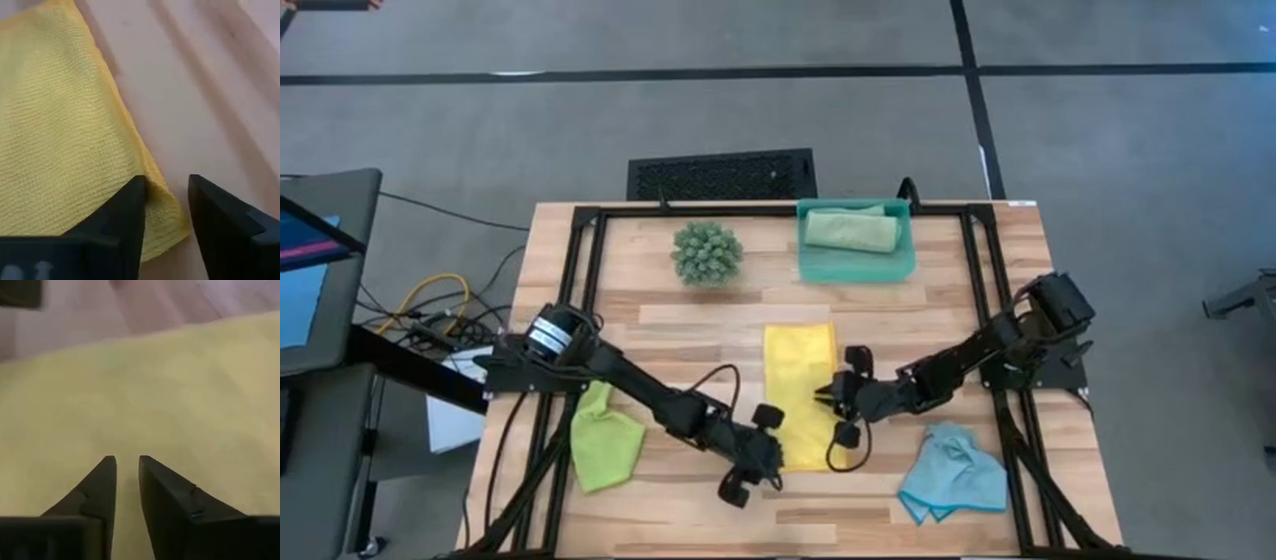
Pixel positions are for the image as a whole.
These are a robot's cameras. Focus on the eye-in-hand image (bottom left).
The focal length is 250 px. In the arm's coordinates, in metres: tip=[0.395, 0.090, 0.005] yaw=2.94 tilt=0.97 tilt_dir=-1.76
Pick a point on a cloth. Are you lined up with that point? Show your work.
Cloth: at (127, 466)
Going straight down, the gripper lands at: (125, 482)
Error right in the picture ≈ 0.001 m
Error up in the picture ≈ 0.008 m
Picture right, in the arm's axes = (cos(yaw), sin(yaw)) = (cos(2.94), sin(2.94)) = (-0.980, 0.200)
Picture up, in the arm's axes = (-sin(yaw), cos(yaw)) = (-0.200, -0.980)
Move = error right × picture right + error up × picture up = 0.001 × (-0.980, 0.200) + 0.008 × (-0.200, -0.980) = (-0.003, -0.008) m
Goal = tip + move = (0.395, 0.090) + (-0.003, -0.008) = (0.392, 0.082) m
Length of the move = √((-0.003)² + (-0.008)²) = 0.009 m
Lined up (within 0.02 m)? 0.009 < 0.02, so yes
